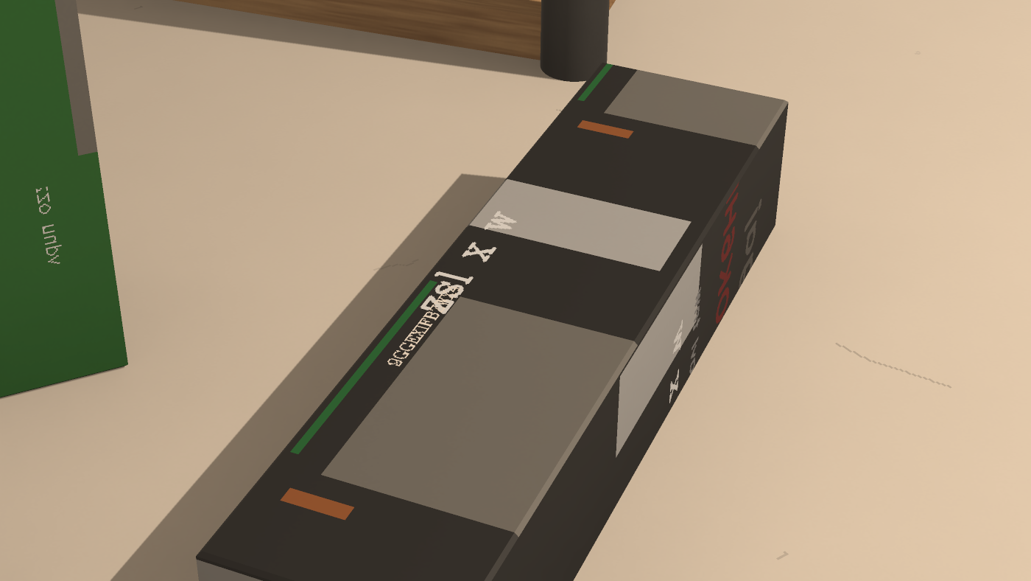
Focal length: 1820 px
What's the spatial distance between point (515, 568) and point (596, 541) in centimetres?
Answer: 5.2
What is the distance between point (535, 32) and point (506, 383), measured point to point in centimetres?
Answer: 20.1
Identify whichever of point (721, 122) and point (535, 32) lies farther from the camera.
Answer: point (535, 32)
Could you work out the distance between point (512, 579) and point (721, 122) in centimetres?
Answer: 15.1
Which is nearer to us in this shot, point (514, 562) or point (596, 541)?
Answer: point (514, 562)
Determine whether point (515, 568) is positioned at a distance of less than 17 centimetres from the camera.
Answer: No.
Quick one: depth of point (512, 579) in centimetres?
Answer: 31.4
